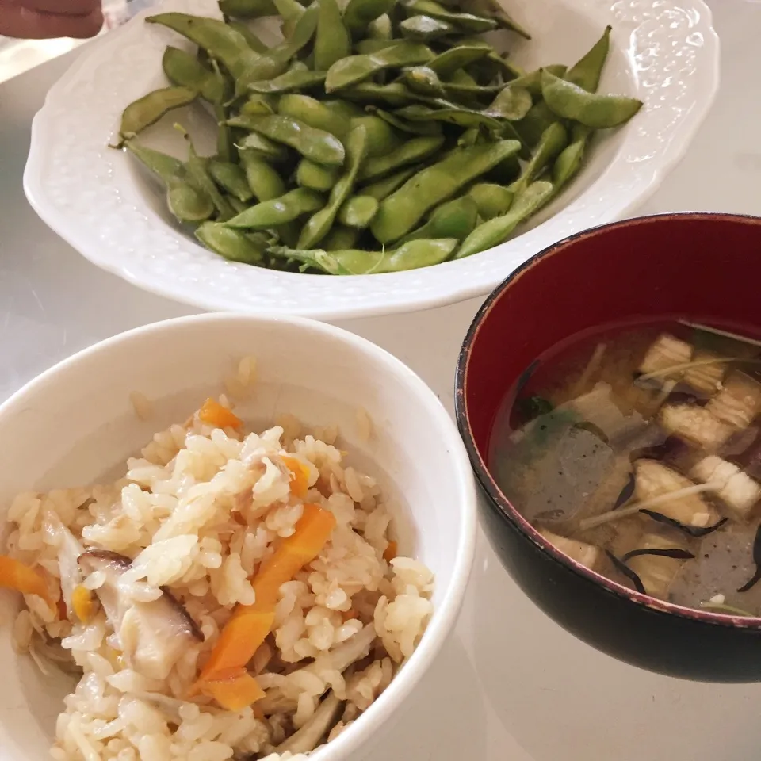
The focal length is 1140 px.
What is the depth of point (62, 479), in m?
0.308
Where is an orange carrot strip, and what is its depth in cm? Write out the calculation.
Pixel: (267, 591)
Edges: (207, 680), (323, 509)
Apparent size = sqrt((323 - 207)^2 + (680 - 509)^2) = 207 px
Physical size ≈ 5.1 cm
Depth = focal length * physical size / apparent size = 1140 * 5.1 / 207 = 28.1 cm
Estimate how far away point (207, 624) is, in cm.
27.3
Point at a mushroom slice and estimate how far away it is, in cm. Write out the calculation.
Pixel: (143, 620)
Edges: (89, 550), (176, 661)
Apparent size = sqrt((176 - 89)^2 + (661 - 550)^2) = 141 px
Physical size ≈ 3.3 cm
Depth = focal length * physical size / apparent size = 1140 * 3.3 / 141 = 26.7 cm
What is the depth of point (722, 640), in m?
0.249
